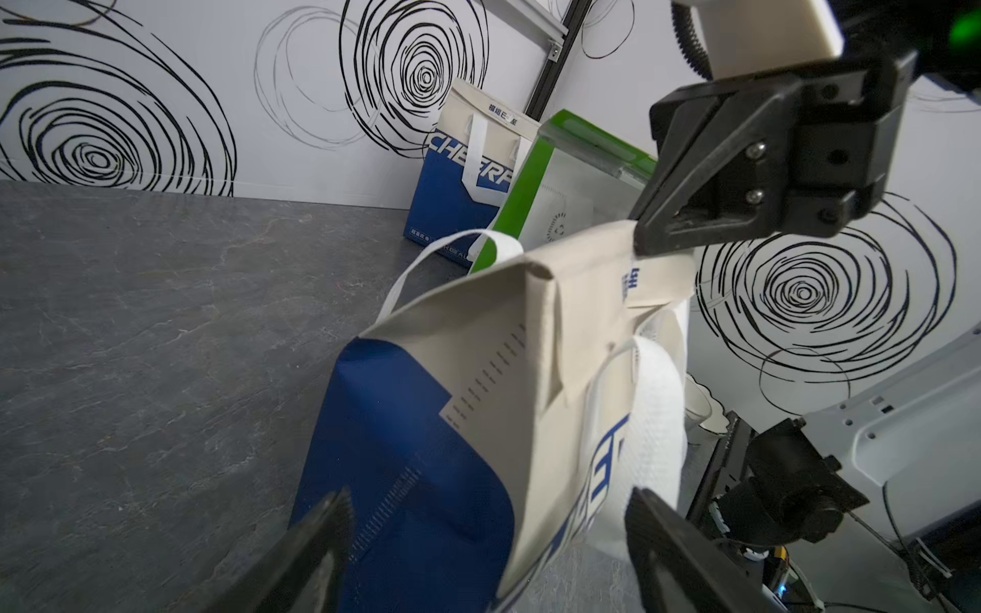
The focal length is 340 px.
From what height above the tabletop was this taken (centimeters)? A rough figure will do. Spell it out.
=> thirty centimetres
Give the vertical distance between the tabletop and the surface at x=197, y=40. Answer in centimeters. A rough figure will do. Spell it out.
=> seventeen centimetres
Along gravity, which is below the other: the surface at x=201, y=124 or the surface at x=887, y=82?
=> the surface at x=201, y=124
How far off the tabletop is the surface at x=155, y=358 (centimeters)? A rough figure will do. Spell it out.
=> zero centimetres
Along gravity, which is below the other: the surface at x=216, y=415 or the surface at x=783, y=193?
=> the surface at x=216, y=415
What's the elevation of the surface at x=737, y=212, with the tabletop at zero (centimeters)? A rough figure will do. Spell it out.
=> thirty centimetres
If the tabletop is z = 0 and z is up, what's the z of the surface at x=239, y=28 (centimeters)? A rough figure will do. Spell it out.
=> twenty centimetres
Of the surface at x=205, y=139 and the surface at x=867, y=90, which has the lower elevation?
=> the surface at x=205, y=139
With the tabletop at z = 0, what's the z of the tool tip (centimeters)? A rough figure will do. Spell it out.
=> twenty-one centimetres
